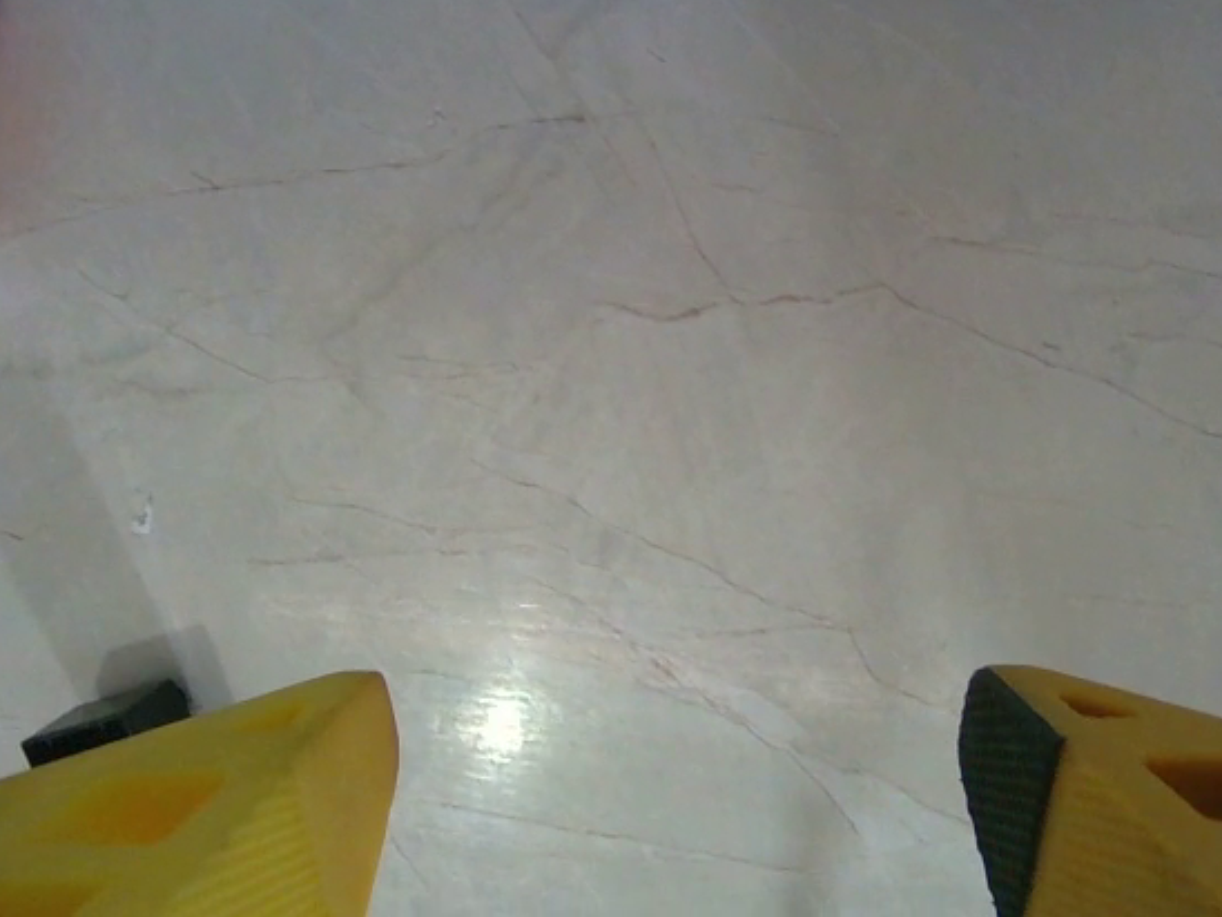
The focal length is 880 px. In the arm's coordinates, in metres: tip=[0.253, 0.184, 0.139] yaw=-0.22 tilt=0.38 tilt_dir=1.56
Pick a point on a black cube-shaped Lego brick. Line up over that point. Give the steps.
Black cube-shaped Lego brick: pixel (119, 717)
Where the gripper would land: (718, 481)
Offset right in the picture ≈ -0.151 m
Offset up in the picture ≈ -0.058 m
Picture right, in the arm's axes = (cos(yaw), sin(yaw)) = (cos(-0.22), sin(-0.22)) = (0.976, -0.218)
Picture up, in the arm's axes = (-sin(yaw), cos(yaw)) = (0.218, 0.976)
Move = offset right · picture right + offset up · picture up = -0.151 · (0.976, -0.218) + (-0.058) · (0.218, 0.976) = (-0.160, -0.024) m
Target = tip + move = (0.253, 0.184) + (-0.160, -0.024) = (0.093, 0.160) m
Length of the move = √((-0.160)² + (-0.024)²) = 0.162 m
Lined up before moving (within 0.02 m)? 0.162 ≥ 0.02, so no
